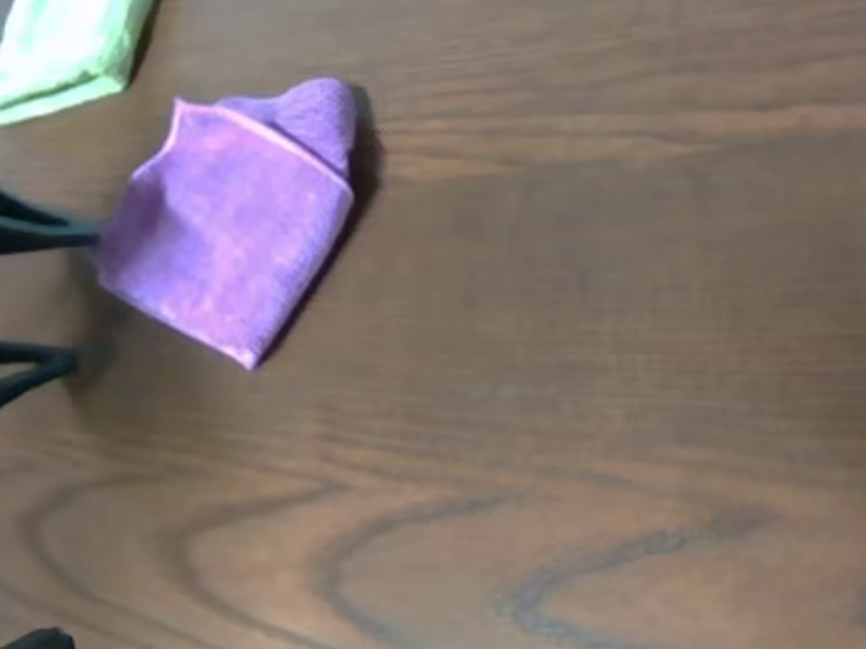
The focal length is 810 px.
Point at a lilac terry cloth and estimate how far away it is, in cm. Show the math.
Location: (225, 228)
Edge pixels: (172, 326), (299, 86)
Apparent size = √((299 − 172)² + (326 − 86)²) = 272 px
Actual size ≈ 16.2 cm
Depth = focal length × actual size ÷ apparent size = 810 × 16.2 ÷ 272 = 48.2 cm
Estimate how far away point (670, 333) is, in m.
0.359
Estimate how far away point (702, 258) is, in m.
0.368
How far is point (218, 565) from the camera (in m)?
0.403
